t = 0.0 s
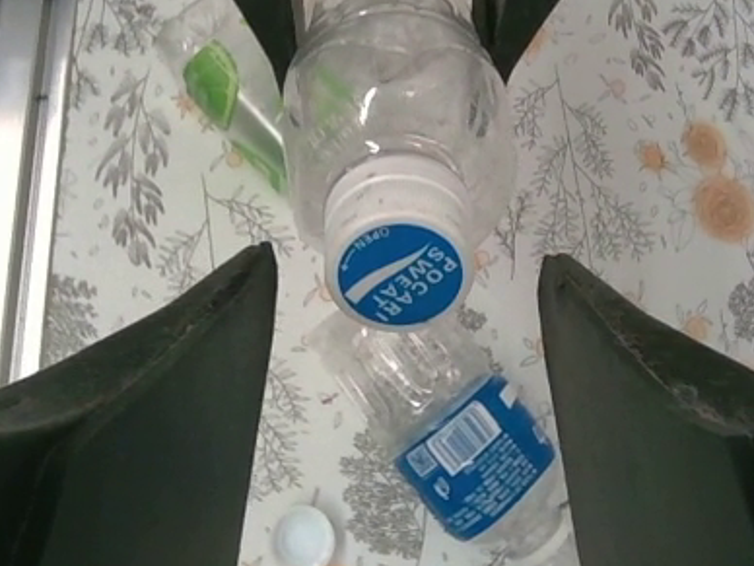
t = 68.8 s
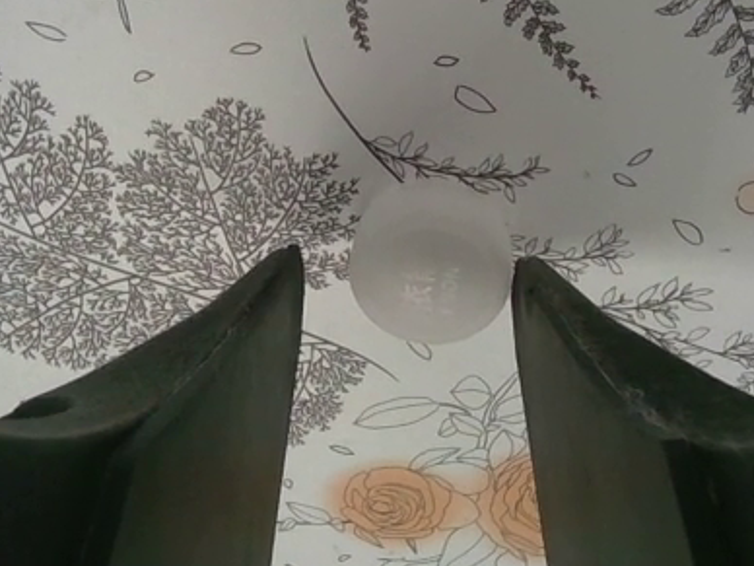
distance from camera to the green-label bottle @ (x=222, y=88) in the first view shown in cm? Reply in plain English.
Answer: 37.1 centimeters or so.
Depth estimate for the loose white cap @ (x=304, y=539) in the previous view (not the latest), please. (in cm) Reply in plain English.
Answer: Around 36.3 centimeters.
